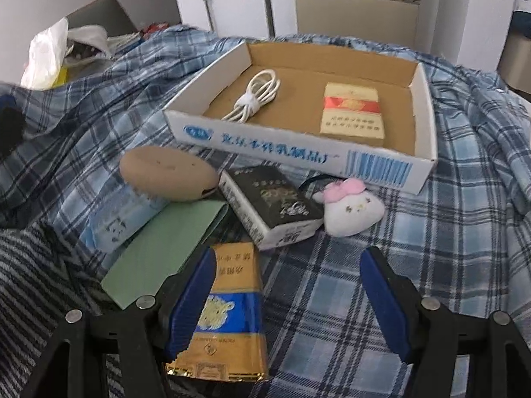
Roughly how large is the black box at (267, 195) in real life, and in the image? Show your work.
Real size ≈ 6.3 cm
Opposite edges: (249, 167), (298, 241)
Apparent size = sqrt((298 - 249)^2 + (241 - 167)^2) = 89 px
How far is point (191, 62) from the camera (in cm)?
36.2
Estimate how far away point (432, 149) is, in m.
0.174
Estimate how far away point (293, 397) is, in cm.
11.4
